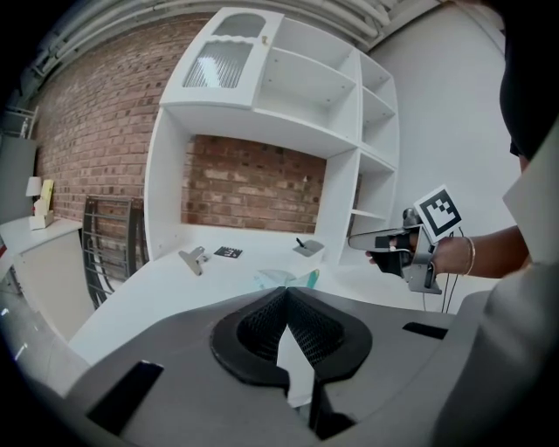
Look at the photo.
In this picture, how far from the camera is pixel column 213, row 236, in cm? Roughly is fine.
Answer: 59cm.
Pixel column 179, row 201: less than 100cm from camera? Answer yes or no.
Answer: Yes.
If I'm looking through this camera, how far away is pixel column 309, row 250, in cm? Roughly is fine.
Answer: 53cm.
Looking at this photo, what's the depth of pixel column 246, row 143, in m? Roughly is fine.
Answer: 0.61m.
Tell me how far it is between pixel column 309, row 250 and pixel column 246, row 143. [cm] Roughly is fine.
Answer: 61cm.
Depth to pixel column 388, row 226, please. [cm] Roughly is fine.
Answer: 57cm.
